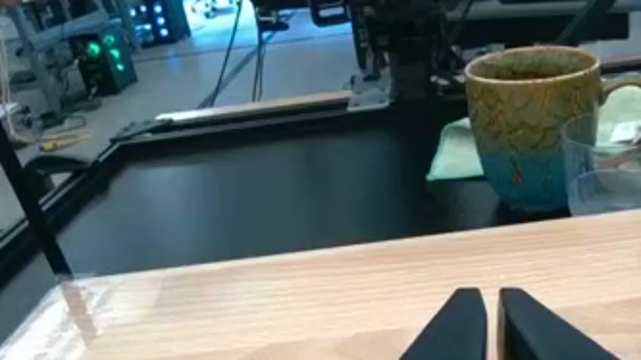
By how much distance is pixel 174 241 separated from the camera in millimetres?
508

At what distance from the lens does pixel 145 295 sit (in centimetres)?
34.7

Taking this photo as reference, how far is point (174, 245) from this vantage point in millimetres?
505

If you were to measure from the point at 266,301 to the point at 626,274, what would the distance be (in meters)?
0.176

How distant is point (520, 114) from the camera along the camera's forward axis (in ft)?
1.367

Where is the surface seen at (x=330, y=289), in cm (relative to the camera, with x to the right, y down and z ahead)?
(0.6, 5.5, 31.5)

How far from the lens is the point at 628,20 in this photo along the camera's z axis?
2.590 ft

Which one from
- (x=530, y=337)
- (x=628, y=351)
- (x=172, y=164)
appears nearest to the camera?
(x=530, y=337)

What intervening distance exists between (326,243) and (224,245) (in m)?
0.083

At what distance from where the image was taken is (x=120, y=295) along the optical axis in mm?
356

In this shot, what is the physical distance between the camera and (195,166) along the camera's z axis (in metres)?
0.659

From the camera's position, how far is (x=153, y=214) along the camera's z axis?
1.857 feet

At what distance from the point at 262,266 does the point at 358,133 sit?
33.5 centimetres

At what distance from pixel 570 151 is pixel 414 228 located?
0.123 metres

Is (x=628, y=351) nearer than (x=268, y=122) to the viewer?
Yes

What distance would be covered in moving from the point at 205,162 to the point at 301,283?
364 mm

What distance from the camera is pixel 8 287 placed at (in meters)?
0.490

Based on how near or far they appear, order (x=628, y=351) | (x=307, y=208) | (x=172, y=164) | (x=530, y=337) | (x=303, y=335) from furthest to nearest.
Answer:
1. (x=172, y=164)
2. (x=307, y=208)
3. (x=303, y=335)
4. (x=628, y=351)
5. (x=530, y=337)

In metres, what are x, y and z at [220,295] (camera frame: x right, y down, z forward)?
(-0.050, 0.059, 0.330)

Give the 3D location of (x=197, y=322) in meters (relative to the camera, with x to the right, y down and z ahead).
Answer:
(-0.058, 0.069, 0.313)

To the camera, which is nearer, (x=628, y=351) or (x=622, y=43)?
(x=628, y=351)

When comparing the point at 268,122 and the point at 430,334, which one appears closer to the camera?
the point at 430,334

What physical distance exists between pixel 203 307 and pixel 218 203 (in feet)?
0.810
